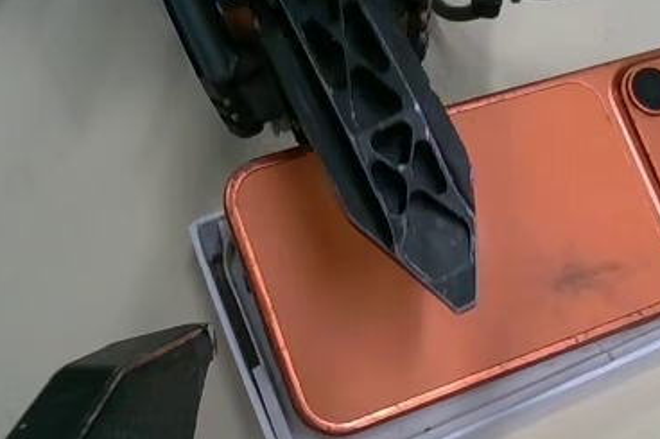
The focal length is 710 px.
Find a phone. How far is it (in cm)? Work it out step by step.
Location: (633, 197)
Opposite edges: (468, 103), (561, 351)
Apparent size = √((561 - 468)² + (351 - 103)²) = 265 px
True size ≈ 7.3 cm
Distance = focal length · true size / apparent size = 710 · 7.3 / 265 = 19.6 cm
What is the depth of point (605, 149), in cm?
20.4
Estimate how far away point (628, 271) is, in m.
0.195
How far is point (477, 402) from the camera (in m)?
0.191
